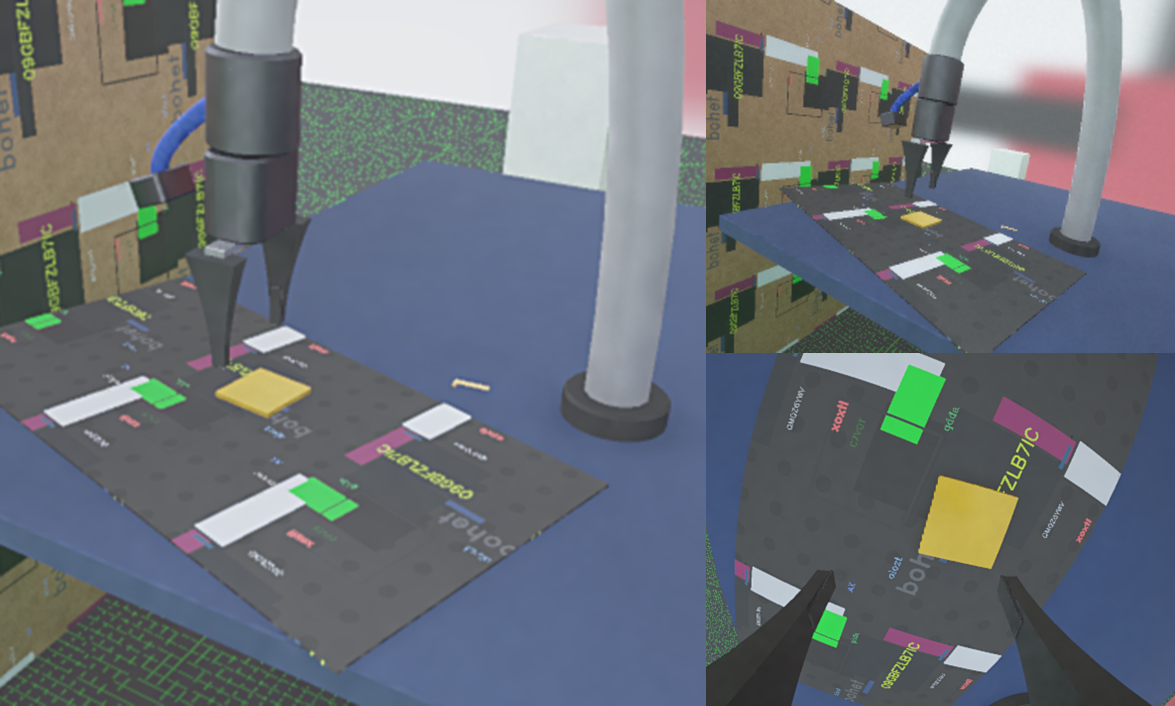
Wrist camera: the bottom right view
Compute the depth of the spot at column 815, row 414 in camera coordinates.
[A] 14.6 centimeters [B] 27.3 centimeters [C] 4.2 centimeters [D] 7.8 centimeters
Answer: A
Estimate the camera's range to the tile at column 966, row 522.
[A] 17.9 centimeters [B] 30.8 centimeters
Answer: A
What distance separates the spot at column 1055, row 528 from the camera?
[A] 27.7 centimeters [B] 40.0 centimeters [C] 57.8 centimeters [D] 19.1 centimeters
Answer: D
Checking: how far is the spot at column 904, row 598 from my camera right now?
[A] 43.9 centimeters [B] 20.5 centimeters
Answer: B
